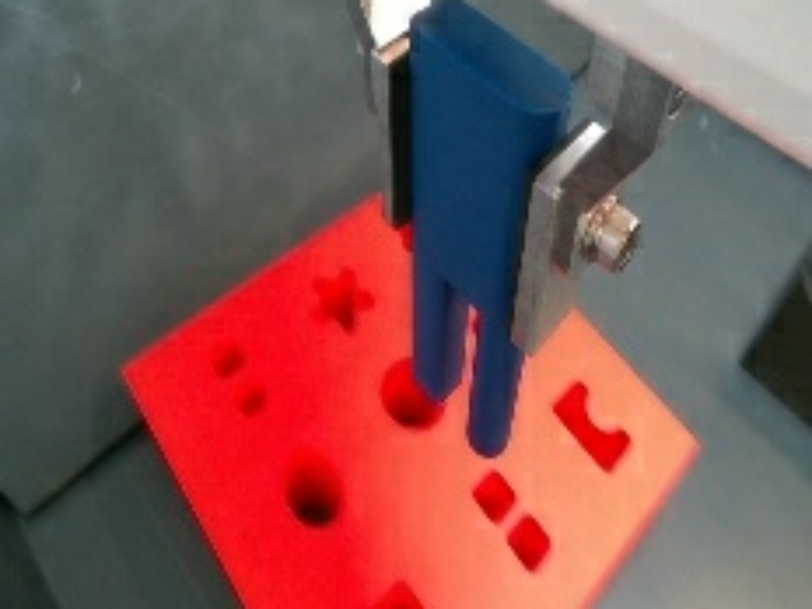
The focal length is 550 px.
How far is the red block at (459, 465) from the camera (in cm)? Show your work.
Physical size ≈ 23.3 cm
Edges: (246, 608), (621, 358)
Size in the image = √((621 - 246)² + (608 - 358)²) = 451 px
Depth = focal length · physical size / size in the image = 550 · 23.3 / 451 = 28.4 cm
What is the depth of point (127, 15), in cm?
31.1
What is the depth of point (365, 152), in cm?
40.7
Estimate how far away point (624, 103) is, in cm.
10.0
